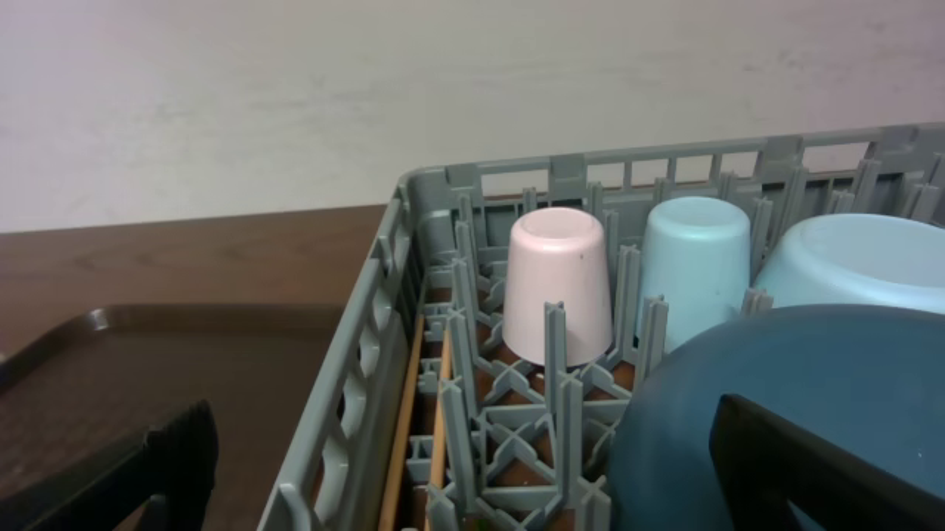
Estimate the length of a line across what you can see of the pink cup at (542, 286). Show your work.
Physical size ≈ 6.3 cm
Endpoints: (507, 286), (609, 286)
Size in pixels = 609 − 507 = 102 px
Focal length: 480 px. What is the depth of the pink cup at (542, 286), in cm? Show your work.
Distance from the camera = focal length × physical size ÷ size in pixels = 480 × 6.3 ÷ 102 = 29.6 cm
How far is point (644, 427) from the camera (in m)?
0.184
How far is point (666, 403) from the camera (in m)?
0.184
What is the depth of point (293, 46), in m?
0.545
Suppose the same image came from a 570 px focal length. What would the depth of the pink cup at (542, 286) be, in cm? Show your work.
Distance from the camera = focal length × physical size ÷ size in pixels = 570 × 6.3 ÷ 102 = 35.2 cm
